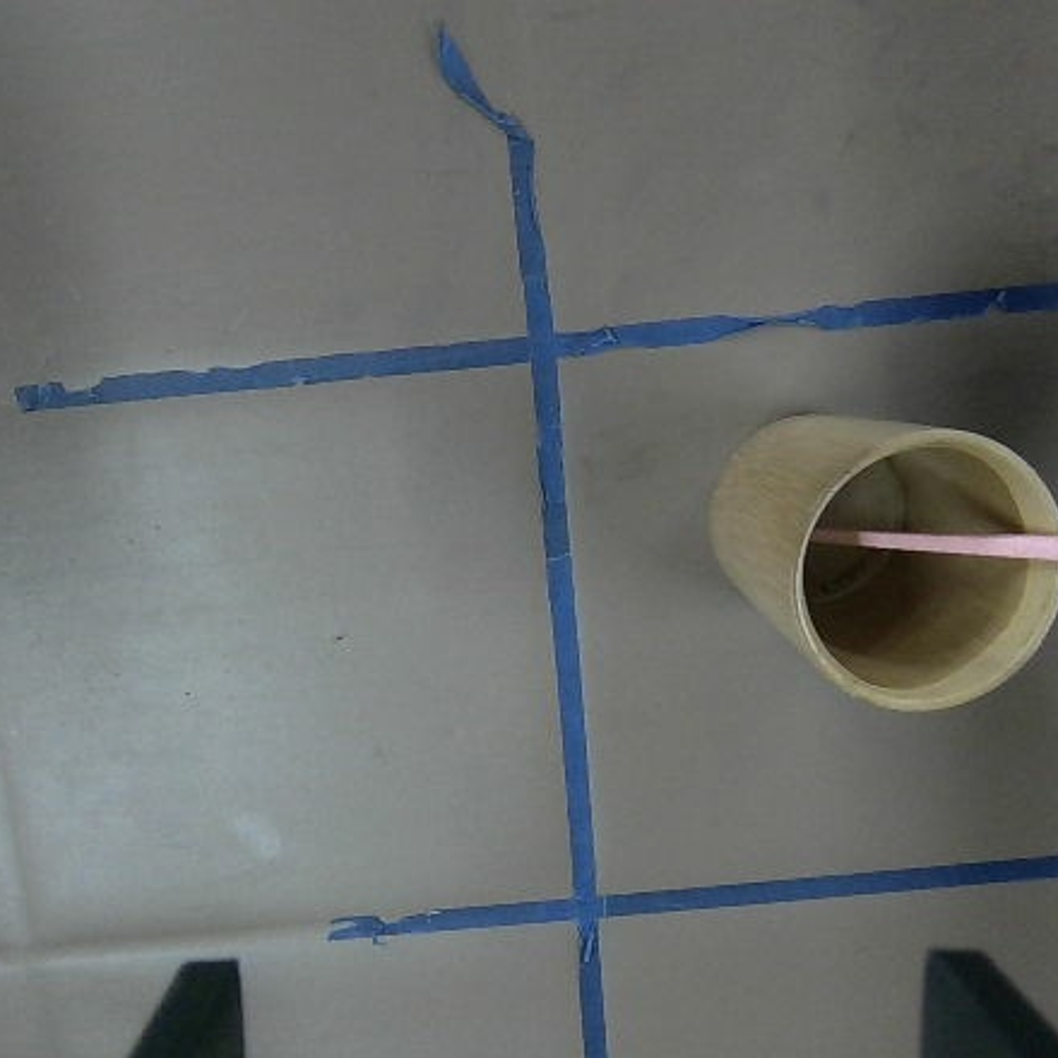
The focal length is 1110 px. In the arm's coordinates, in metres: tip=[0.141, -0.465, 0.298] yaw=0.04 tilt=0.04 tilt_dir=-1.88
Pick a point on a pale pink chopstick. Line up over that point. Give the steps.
Pale pink chopstick: at (1030, 547)
Going straight down, the gripper lands at: (534, 624)
Error right in the image ~ 0.144 m
Error up in the image ~ 0.043 m
Image right, in the arm's axes = (cos(yaw), sin(yaw)) = (cos(0.04), sin(0.04)) = (0.999, 0.040)
Image up, in the arm's axes = (-sin(yaw), cos(yaw)) = (-0.040, 0.999)
Move = error right * image right + error up * image up = 0.144 * (0.999, 0.040) + 0.043 * (-0.040, 0.999) = (0.142, 0.049) m
New position = tip + move = (0.141, -0.465) + (0.142, 0.049) = (0.283, -0.416) m
Distance to move = sqrt(0.142**2 + 0.049**2) = 0.150 m
Lined up to begin with (within 0.02 m)? 0.150 >= 0.02, so no
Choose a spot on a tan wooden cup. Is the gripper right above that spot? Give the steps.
Tan wooden cup: at (912, 631)
Going straight down, the gripper lands at: (534, 624)
Error right in the image ~ 0.128 m
Error up in the image ~ 0.009 m
Image right, in the arm's axes = (cos(yaw), sin(yaw)) = (cos(0.04), sin(0.04)) = (0.999, 0.040)
Image up, in the arm's axes = (-sin(yaw), cos(yaw)) = (-0.040, 0.999)
Move = error right * image right + error up * image up = 0.128 * (0.999, 0.040) + 0.009 * (-0.040, 0.999) = (0.128, 0.014) m
New position = tip + move = (0.141, -0.465) + (0.128, 0.014) = (0.269, -0.451) m
Distance to move = sqrt(0.128**2 + 0.014**2) = 0.129 m
Lined up (within 0.02 m)? 0.129 >= 0.02, so no
